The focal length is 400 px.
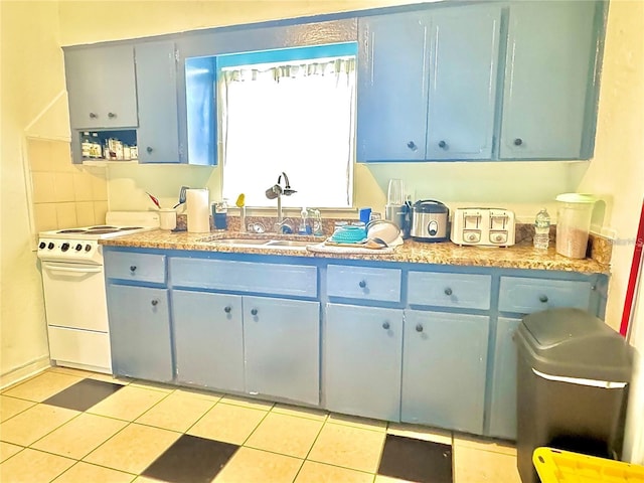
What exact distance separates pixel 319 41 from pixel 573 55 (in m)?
1.29

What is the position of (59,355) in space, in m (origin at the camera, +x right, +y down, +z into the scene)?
(-1.78, 0.78, 2.73)

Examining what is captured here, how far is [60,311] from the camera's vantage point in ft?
8.77

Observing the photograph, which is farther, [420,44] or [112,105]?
[112,105]

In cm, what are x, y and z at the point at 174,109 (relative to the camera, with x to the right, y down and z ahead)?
(-96, -86, 261)

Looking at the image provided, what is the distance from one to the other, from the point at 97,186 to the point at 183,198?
2.57 feet

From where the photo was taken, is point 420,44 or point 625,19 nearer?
point 625,19

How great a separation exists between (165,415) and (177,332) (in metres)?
0.45

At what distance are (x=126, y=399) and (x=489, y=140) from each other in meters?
2.51

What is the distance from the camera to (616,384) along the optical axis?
4.54 feet

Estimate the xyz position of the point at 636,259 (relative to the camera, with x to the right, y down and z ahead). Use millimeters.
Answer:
(1149, 64, 1470)

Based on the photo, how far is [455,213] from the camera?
7.02 ft

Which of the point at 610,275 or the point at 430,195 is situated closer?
the point at 610,275

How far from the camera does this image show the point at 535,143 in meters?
2.03

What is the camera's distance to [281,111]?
277cm

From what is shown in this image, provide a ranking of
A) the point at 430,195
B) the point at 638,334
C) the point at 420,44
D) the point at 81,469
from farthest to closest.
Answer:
the point at 430,195, the point at 420,44, the point at 81,469, the point at 638,334

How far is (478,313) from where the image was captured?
74.9 inches

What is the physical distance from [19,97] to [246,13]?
1.52 meters

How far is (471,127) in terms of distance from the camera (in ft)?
6.90

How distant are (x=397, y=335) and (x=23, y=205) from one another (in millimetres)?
2472

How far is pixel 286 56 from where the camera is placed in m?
2.61

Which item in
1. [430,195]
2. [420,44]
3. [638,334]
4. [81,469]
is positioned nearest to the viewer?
[638,334]

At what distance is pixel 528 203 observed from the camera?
2.32 metres
